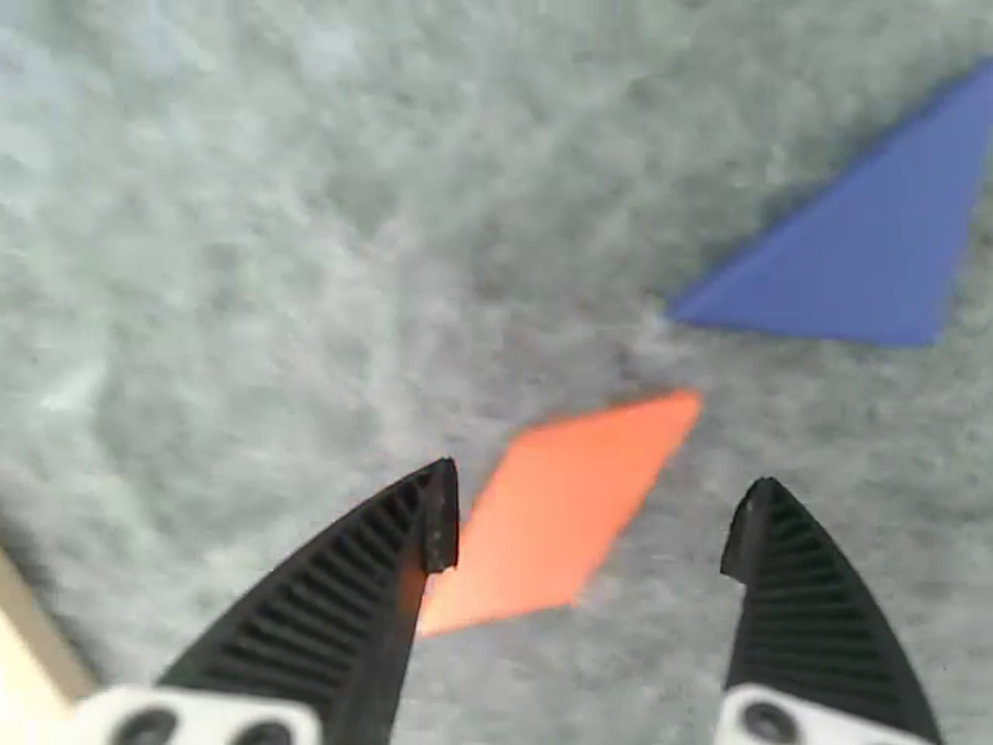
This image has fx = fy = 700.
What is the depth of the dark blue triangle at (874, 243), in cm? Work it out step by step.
Actual span ≈ 3.3 cm
Opposite edges: (830, 187), (940, 327)
Span in the image = √((940 - 830)² + (327 - 187)²) = 178 px
Depth = focal length · actual span / span in the image = 700 · 3.3 / 178 = 13.0 cm
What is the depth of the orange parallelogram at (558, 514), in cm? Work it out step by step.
Actual span ≈ 3.0 cm
Opposite edges: (494, 471), (610, 548)
Span in the image = √((610 - 494)² + (548 - 471)²) = 139 px
Depth = focal length · actual span / span in the image = 700 · 3.0 / 139 = 15.1 cm
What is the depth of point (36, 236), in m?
0.139
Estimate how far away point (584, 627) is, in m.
0.153
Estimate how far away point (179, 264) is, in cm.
13.9
